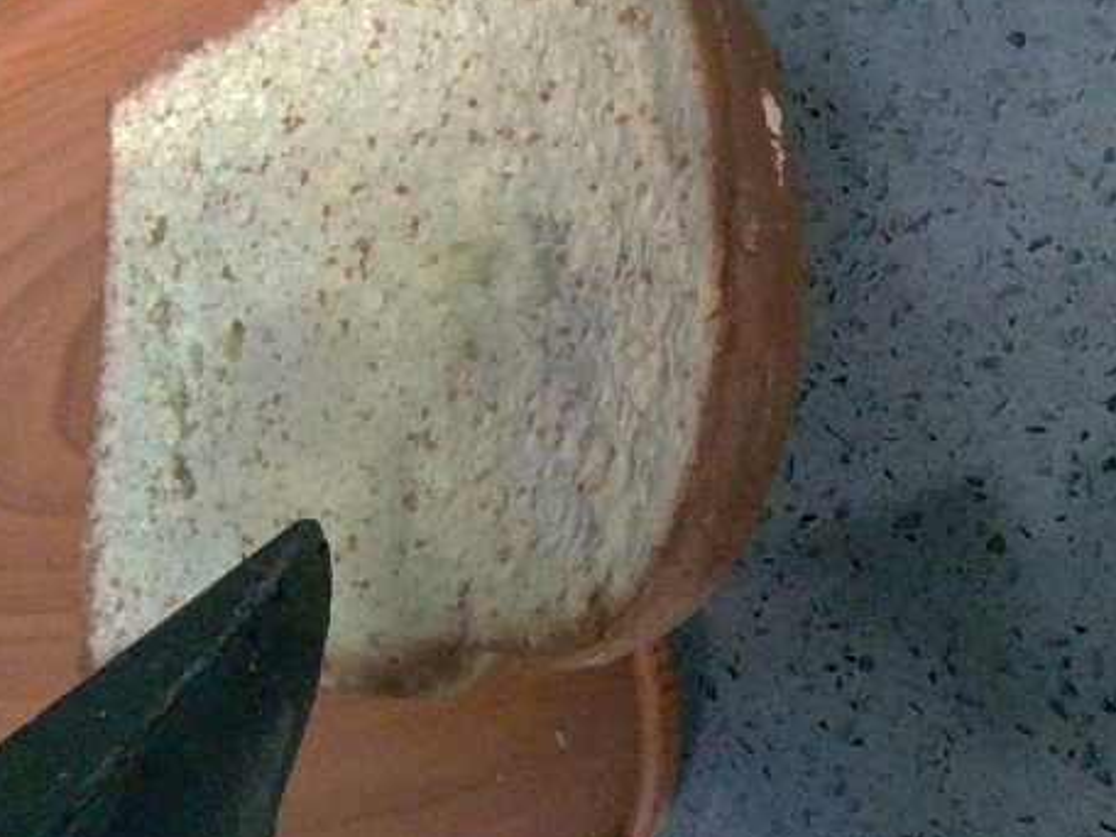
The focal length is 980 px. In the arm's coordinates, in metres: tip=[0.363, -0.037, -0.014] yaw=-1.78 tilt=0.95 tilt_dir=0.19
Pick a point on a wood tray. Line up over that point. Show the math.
Wood tray: at (515, 794)
Spot straight below the gripper: (770, 563)
Offset right in the image ~ -0.054 m
Offset up in the image ~ -0.030 m
Image right, in the arm's axes = (cos(yaw), sin(yaw)) = (cos(-1.78), sin(-1.78)) = (-0.208, -0.978)
Image up, in the arm's axes = (-sin(yaw), cos(yaw)) = (0.978, -0.208)
Move = offset right * image right + offset up * image up = -0.054 * (-0.208, -0.978) + (-0.030) * (0.978, -0.208) = (-0.018, 0.059) m
Target = tip + move = (0.363, -0.037) + (-0.018, 0.059) = (0.345, 0.022) m
Length of the move = sqrt((-0.018)**2 + 0.059**2) = 0.062 m
Lined up before the move (within 0.02 m)? 0.062 >= 0.02, so no
